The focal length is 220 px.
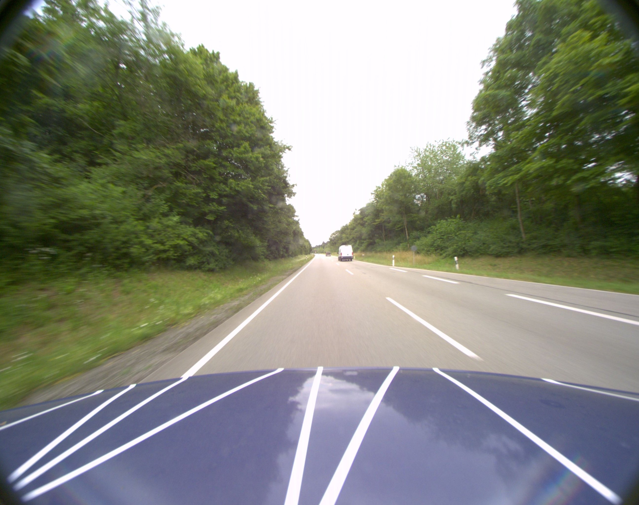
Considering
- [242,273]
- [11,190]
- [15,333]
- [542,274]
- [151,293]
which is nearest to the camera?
[15,333]

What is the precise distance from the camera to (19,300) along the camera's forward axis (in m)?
5.29

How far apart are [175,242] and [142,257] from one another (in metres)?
1.64

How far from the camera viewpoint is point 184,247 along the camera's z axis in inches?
447

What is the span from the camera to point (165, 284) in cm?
950

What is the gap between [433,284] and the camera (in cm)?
1051

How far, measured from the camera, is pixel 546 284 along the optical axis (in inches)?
364

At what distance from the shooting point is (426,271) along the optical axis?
52.9 feet

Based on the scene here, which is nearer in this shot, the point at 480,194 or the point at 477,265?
the point at 477,265

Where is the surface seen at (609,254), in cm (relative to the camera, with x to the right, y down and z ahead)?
(1466, -3, 1139)

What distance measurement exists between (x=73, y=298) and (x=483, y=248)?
923 inches

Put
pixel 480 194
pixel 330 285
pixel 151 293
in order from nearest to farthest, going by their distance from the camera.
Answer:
1. pixel 151 293
2. pixel 330 285
3. pixel 480 194

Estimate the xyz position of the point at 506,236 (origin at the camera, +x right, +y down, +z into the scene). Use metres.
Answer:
(13.94, -1.42, 16.85)

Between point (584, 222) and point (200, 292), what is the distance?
2139 centimetres

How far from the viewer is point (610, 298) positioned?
6817 millimetres

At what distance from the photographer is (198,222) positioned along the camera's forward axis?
616 inches

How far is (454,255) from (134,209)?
23.7 meters

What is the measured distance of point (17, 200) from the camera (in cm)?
543

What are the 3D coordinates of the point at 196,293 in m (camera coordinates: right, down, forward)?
(-5.61, 1.75, 10.13)

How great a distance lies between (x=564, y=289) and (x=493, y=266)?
348 inches

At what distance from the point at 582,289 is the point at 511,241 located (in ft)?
32.8

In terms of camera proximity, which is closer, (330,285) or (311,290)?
(311,290)

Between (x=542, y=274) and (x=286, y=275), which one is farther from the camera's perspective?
(x=286, y=275)
